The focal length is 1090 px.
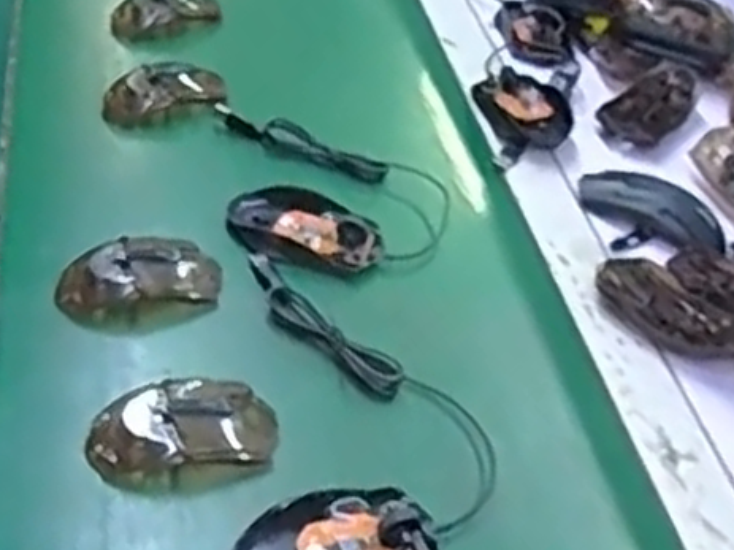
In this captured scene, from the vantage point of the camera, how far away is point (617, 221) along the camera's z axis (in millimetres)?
892

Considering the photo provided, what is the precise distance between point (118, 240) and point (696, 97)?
565 mm

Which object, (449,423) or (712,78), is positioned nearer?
(449,423)

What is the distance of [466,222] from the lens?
853 millimetres

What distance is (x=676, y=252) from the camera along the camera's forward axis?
0.88 metres

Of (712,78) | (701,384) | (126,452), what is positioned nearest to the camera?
(126,452)

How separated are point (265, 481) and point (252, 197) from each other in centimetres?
24.8

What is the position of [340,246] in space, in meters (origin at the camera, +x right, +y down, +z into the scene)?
(-0.020, -0.021, 0.796)

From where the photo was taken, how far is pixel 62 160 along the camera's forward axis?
84.6 cm

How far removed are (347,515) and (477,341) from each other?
18.5 centimetres

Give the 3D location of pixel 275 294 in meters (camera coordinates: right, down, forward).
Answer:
(-0.064, 0.013, 0.749)

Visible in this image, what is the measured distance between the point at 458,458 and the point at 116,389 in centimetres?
21.3

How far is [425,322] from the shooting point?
76.7 centimetres

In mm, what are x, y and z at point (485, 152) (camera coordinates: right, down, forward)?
(98, -103, 924)

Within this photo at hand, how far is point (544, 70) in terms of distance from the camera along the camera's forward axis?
3.366ft

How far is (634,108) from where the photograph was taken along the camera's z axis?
3.306ft

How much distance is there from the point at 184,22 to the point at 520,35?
0.34 m

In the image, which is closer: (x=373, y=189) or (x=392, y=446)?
(x=392, y=446)

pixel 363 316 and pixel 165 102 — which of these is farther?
pixel 165 102

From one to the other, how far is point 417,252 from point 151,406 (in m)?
0.26

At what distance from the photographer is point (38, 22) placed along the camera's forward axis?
98.7cm

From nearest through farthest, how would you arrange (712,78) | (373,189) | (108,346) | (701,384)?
(108,346) < (701,384) < (373,189) < (712,78)

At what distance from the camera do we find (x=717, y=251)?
87.1 centimetres
